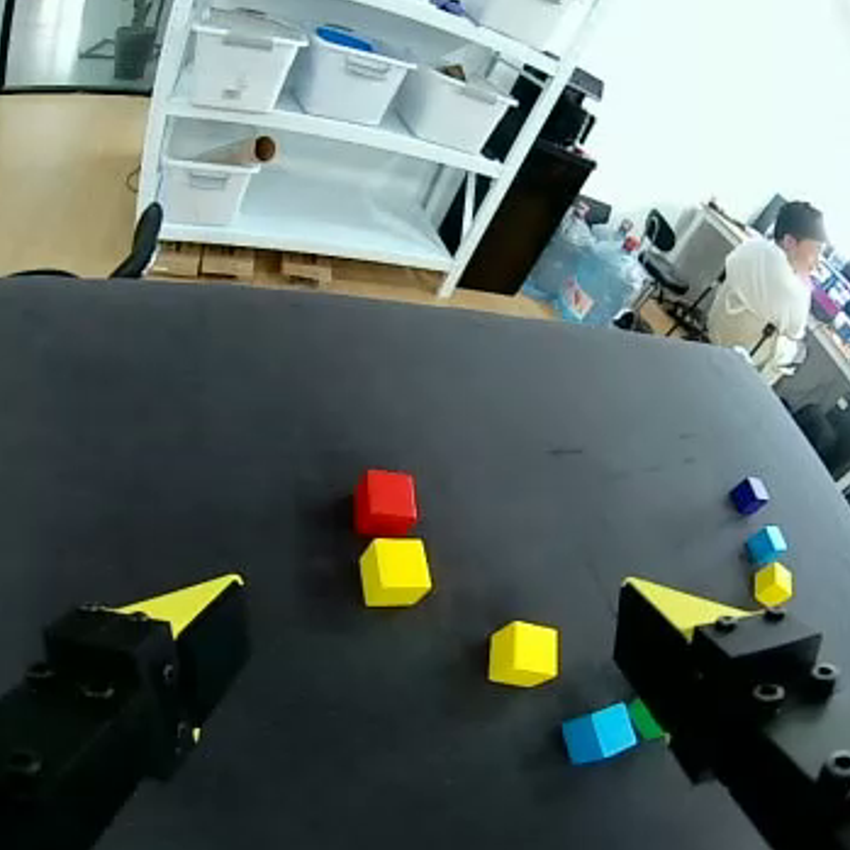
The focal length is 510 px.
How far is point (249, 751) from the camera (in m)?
0.193
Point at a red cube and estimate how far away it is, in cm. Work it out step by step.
Location: (386, 500)
Endpoints: (354, 504), (417, 504)
Size in the image = 417 − 354 = 63 px
Physical size ≈ 3.8 cm
Depth = focal length × physical size / size in the image = 510 × 3.8 / 63 = 30.8 cm
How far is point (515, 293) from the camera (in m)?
2.204
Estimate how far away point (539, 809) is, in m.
0.219
